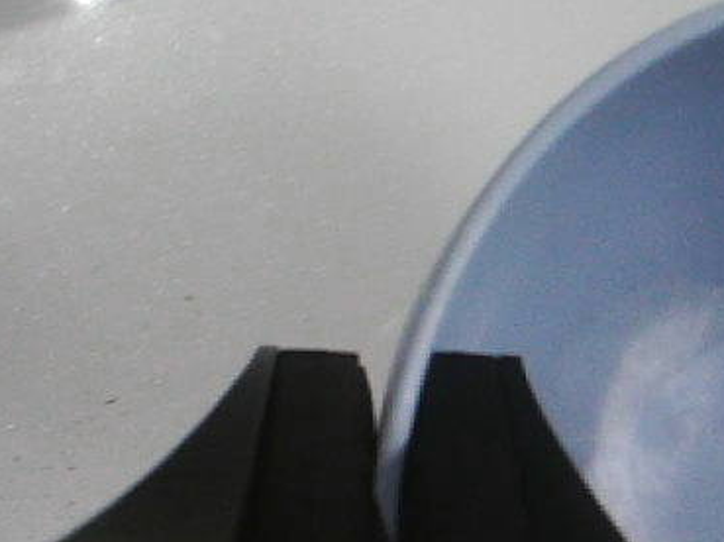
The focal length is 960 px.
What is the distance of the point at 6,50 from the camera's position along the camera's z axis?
0.307 meters

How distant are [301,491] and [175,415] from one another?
21.1cm

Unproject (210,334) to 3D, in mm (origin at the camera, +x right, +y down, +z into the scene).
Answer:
(-46, 19, 298)

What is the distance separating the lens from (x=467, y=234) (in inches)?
5.47

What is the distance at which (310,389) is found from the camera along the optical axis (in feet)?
0.358

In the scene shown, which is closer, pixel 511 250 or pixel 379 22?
pixel 511 250

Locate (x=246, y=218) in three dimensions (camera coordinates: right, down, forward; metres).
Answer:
(-0.036, -0.016, 0.302)

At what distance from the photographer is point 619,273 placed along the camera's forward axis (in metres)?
0.158

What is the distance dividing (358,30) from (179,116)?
64mm

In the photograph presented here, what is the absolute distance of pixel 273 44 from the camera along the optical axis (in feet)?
1.015

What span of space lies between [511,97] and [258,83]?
82 millimetres

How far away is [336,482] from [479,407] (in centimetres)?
2.1

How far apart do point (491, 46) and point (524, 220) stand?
0.180 meters

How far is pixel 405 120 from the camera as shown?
308 mm

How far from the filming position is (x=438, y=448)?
98mm

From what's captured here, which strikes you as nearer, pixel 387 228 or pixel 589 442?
pixel 589 442

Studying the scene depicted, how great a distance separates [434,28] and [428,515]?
0.247 metres

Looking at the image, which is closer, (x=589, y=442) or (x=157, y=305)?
(x=589, y=442)

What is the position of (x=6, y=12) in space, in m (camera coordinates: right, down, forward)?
(-0.114, -0.083, 0.308)

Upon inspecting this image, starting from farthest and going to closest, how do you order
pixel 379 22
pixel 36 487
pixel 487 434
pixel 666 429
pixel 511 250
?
pixel 379 22, pixel 36 487, pixel 666 429, pixel 511 250, pixel 487 434

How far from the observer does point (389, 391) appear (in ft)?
0.383

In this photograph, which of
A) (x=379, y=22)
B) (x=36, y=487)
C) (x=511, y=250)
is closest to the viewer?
(x=511, y=250)

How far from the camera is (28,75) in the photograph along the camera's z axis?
0.306 meters
